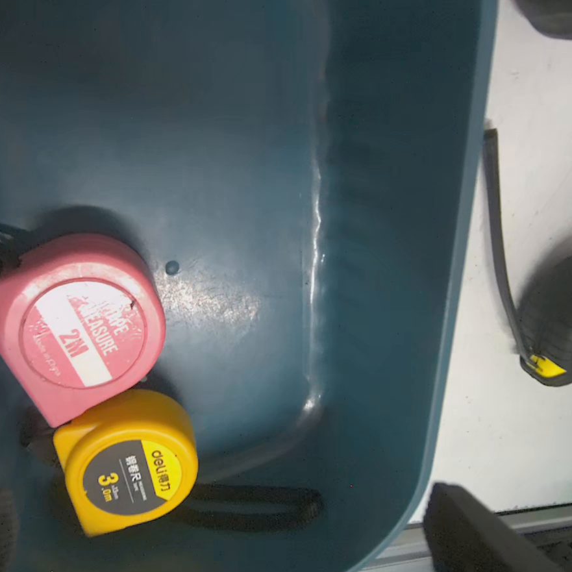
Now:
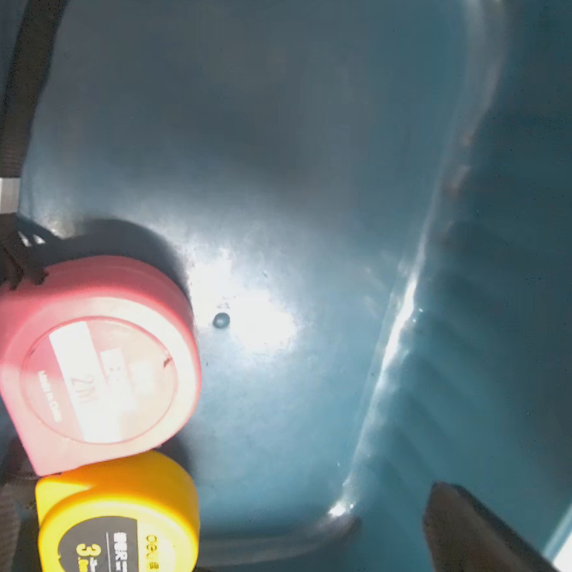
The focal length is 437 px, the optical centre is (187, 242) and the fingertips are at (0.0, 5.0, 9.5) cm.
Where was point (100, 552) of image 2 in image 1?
[118, 479]
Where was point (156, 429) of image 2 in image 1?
[138, 363]
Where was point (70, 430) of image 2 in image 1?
[70, 380]
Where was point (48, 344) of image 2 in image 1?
[36, 313]
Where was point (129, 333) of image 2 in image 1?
[97, 288]
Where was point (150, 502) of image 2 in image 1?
[148, 423]
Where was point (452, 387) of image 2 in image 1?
[362, 274]
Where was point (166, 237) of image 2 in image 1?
[112, 209]
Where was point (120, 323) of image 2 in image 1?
[88, 281]
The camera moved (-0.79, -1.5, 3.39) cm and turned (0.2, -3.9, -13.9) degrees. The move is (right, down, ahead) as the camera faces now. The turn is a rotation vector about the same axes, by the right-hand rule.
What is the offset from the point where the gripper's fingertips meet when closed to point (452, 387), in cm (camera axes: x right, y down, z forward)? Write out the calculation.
In image 1: (362, 274)
Lens distortion: small
Corrected for the turn = (362, 274) rotated by (-0.2, 3.9, 13.9) degrees = (384, 322)
Parallax in x = 384 − 452 = -68 px
Pixels from centre = 384 − 187 = 197 px
Depth = (focal length × move right − pixels from centre × move ahead) / parallax = (437 × (-0.79) − 197 × 3.39) / (-68) = (-345.23 − 667.83) / (-68) = -1013.06 / (-68) = 14.9 cm
Right of the camera ≈ 9.0 cm
Down from the camera ≈ 4.6 cm
From the fingertips = (right, down, depth) − fingertips = (9.0, 4.6, 14.9) − (0.0, 5.0, 9.5) = (9.0, -0.4, 5.4) cm
Between the fingers? no
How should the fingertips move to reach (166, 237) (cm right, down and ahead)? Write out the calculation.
In image 1: (112, 209)
Lens distortion: small, but non-square pixels can throw off triangulation
Depth ≈ 13.8 cm
Right of the camera = (x − centre x) × depth / focal length = (166 − 187) × 13.8 / 437 = -0.7 cm
Down from the camera = (y − centre y) × depth / focal length = (237 − 242) × 13.8 / 437 = -0.2 cm
From the fingertips = (right, down, depth) − fingertips = (-0.7, -0.2, 13.8) − (0.0, 5.0, 9.5) = (-0.7, -5.2, 4.3) cm
Between the fingers? no
